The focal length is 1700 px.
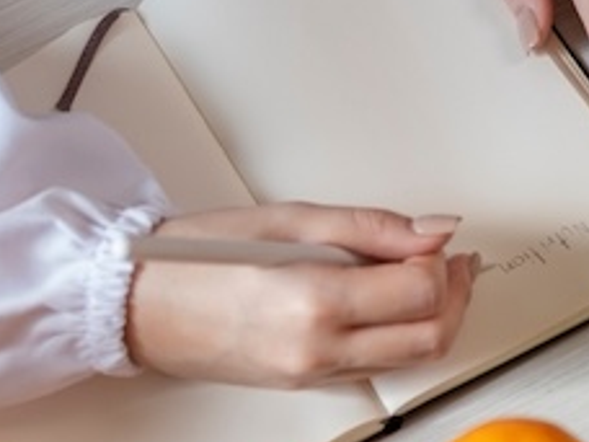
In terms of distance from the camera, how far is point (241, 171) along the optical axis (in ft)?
2.93

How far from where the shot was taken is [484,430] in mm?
637

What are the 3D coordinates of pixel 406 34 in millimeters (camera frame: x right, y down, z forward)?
(61, -101, 914)

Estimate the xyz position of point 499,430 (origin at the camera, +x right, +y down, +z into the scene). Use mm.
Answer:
(77, 78, 631)

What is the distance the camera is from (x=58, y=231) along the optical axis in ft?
2.70

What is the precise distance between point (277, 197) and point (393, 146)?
7 cm

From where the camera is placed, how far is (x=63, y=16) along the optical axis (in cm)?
98

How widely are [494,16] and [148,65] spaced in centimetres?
19

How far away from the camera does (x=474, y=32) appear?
91 cm

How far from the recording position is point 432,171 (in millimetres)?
865

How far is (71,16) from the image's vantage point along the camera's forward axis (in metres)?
0.98

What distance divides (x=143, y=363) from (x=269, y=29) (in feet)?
0.70

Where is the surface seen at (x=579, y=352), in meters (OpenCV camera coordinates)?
(0.14, 0.06, 0.81)

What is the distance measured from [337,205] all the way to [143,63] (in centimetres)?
15

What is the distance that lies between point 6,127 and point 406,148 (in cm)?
20

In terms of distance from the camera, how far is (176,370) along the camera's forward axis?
2.68 ft

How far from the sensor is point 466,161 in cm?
86

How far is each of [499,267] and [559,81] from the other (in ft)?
0.38
